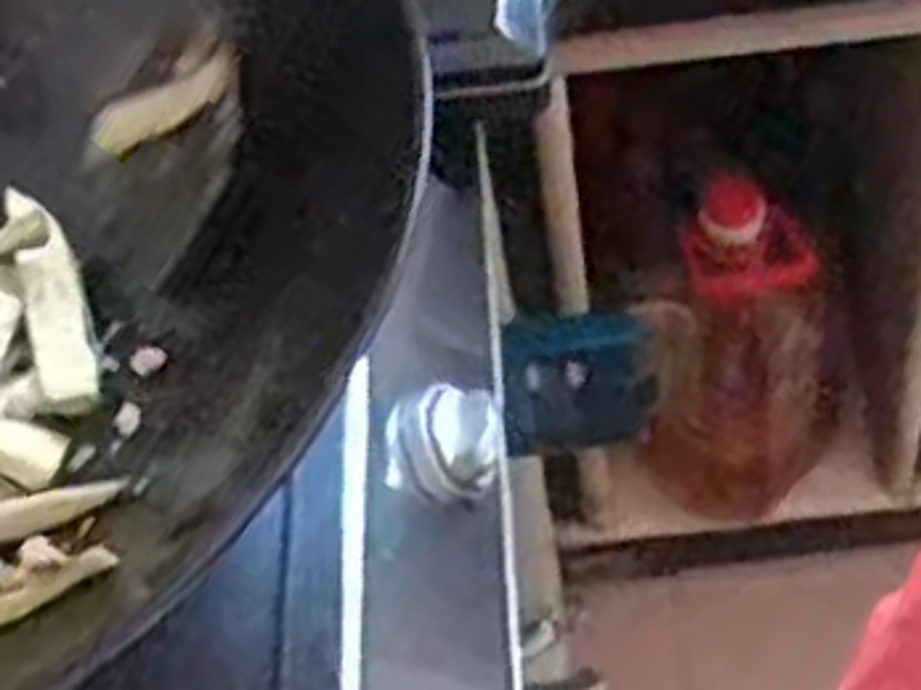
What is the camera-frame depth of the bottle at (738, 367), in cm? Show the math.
Edge pixels: (762, 187), (695, 515)
Real size parallel to the image plane ≈ 26.3 cm
Apparent size = sqrt((762 - 695)^2 + (515 - 187)^2) = 335 px
Focal length ≈ 1580 px
Distance = focal length * real size / apparent size = 1580 * 26.3 / 335 = 124.0 cm
